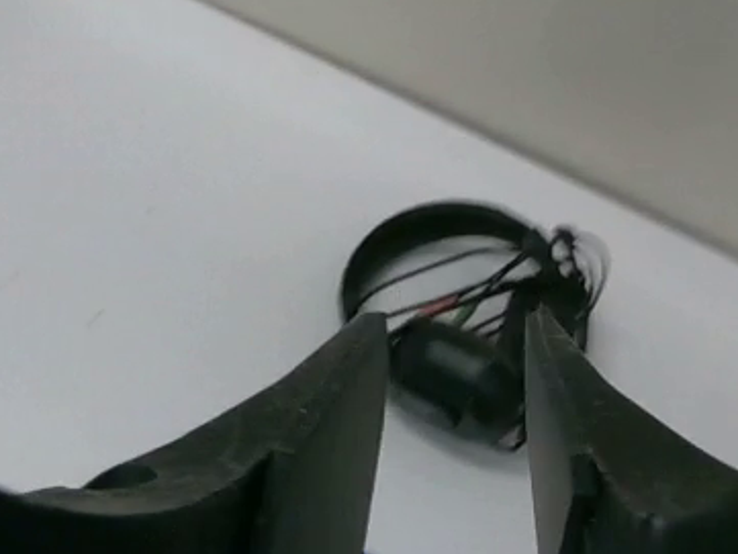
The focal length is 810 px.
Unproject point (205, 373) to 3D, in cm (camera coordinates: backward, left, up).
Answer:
(-53.5, 10.2, -6.0)

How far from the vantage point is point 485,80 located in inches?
25.59

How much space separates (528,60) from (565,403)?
555 mm

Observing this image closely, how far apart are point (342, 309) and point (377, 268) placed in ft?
0.169

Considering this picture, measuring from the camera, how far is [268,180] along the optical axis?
639 millimetres

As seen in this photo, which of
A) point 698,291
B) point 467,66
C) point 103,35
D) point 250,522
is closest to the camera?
point 250,522

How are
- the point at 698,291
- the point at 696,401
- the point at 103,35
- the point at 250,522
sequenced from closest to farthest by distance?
1. the point at 250,522
2. the point at 696,401
3. the point at 698,291
4. the point at 103,35

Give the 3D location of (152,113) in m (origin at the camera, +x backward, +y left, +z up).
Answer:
(-0.671, 0.173, 0.133)

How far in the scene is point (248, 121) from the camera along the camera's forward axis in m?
0.677

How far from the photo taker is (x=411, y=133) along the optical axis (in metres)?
0.689

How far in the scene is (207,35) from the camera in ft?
2.419

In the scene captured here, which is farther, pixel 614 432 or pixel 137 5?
pixel 137 5

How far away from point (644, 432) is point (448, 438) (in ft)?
1.446

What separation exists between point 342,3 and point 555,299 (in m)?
0.328

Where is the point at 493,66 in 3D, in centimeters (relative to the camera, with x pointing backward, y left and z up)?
(-63.7, -10.1, 17.1)

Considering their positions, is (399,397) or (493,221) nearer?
(399,397)

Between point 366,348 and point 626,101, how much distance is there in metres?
0.513

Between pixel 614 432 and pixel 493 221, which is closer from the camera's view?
pixel 614 432

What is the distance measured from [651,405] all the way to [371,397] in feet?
1.474

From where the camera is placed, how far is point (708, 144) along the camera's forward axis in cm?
57.6

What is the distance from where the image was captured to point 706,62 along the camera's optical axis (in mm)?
532

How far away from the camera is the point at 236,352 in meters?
0.547

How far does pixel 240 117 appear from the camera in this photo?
68.0 centimetres
